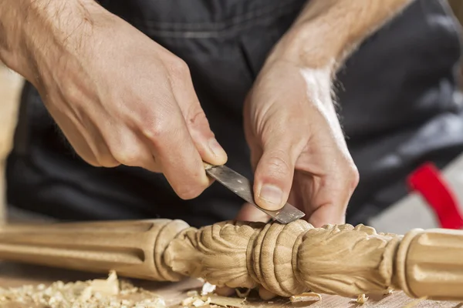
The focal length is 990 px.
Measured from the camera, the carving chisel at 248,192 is 84.2 cm away.
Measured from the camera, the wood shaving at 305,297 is 85.3 cm away.
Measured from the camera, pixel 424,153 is 119.3 cm away.
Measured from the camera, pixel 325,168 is 88.6 cm away.
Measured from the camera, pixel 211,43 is 108.3 cm away.
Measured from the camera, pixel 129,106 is 83.6 cm away.
